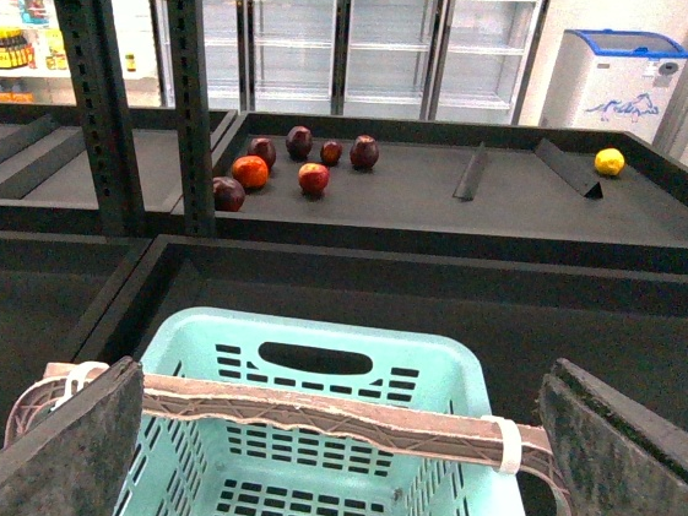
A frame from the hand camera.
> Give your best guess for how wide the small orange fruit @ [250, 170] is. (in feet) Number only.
0.3
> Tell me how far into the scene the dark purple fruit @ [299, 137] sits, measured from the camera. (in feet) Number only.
4.5
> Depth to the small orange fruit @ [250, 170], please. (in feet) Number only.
3.9
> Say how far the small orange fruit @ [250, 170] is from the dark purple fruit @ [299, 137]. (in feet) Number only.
0.9
